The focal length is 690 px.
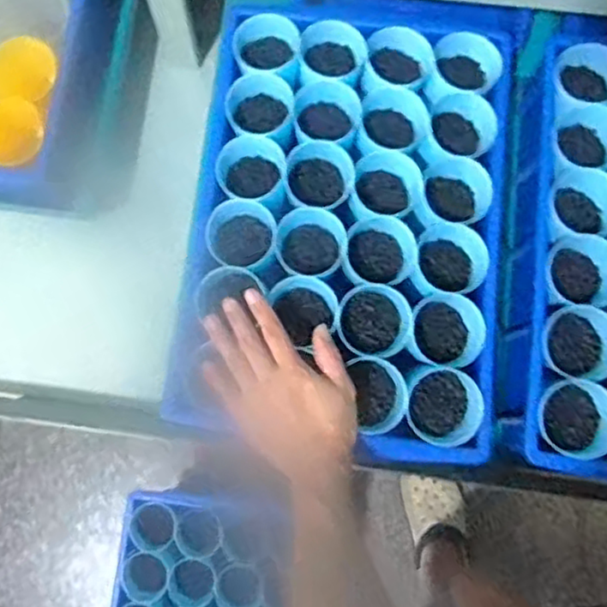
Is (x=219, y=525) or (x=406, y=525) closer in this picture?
(x=219, y=525)

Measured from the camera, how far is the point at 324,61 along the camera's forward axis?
2.216ft

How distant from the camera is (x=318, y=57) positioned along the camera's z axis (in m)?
0.676

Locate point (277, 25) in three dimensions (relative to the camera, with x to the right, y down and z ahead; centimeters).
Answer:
(-2.7, -26.9, 64.6)

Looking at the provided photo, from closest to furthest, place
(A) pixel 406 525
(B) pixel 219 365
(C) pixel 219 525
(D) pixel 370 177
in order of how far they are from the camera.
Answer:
(B) pixel 219 365 < (D) pixel 370 177 < (C) pixel 219 525 < (A) pixel 406 525

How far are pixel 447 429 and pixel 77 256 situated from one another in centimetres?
59.4

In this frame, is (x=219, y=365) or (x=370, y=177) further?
(x=370, y=177)

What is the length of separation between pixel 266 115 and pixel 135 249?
39.1 centimetres

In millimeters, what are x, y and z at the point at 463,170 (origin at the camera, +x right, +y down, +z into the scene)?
(147, -126, 643)

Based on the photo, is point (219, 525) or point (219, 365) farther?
point (219, 525)

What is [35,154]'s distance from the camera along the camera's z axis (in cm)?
62.7

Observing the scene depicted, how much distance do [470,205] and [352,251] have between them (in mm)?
121

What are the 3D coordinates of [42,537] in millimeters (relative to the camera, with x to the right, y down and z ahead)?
(-467, 413, 1221)

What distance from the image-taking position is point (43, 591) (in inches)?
47.32

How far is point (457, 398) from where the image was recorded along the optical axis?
0.641 metres

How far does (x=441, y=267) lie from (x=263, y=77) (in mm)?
246

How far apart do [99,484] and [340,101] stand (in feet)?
2.900

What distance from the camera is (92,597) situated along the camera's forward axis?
1206 millimetres

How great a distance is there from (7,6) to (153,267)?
428 millimetres

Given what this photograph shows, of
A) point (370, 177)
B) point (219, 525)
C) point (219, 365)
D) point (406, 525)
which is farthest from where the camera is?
point (406, 525)

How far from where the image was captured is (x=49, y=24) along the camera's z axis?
2.198 feet

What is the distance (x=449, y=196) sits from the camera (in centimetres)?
66.9

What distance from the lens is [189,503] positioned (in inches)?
37.07
